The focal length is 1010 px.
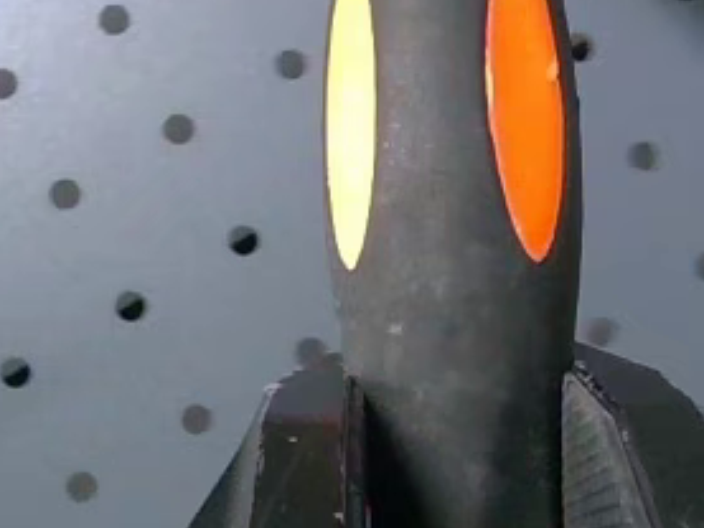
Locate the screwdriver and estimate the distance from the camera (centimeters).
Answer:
(448,262), 8.9 centimeters

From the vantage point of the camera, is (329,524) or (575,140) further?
(575,140)

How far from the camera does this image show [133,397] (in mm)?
222

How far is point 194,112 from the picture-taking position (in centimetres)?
22.7

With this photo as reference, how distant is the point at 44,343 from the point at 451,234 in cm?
15.6

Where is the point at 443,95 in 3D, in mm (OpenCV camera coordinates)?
(8, -15, 90)

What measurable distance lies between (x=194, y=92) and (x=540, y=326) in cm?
15.4

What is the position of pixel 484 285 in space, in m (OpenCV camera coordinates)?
(0.012, 0.002, 0.088)

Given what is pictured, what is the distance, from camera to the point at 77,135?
8.90 inches

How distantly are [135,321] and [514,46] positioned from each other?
0.488 feet

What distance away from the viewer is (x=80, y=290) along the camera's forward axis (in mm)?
223

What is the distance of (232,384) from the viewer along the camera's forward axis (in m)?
0.221

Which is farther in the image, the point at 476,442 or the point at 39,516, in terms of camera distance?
the point at 39,516

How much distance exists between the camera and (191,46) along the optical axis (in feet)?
0.747

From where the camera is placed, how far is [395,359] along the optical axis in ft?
0.292

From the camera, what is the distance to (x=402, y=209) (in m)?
0.091

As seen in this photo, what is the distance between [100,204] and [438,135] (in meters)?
0.150

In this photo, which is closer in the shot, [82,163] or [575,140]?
[575,140]
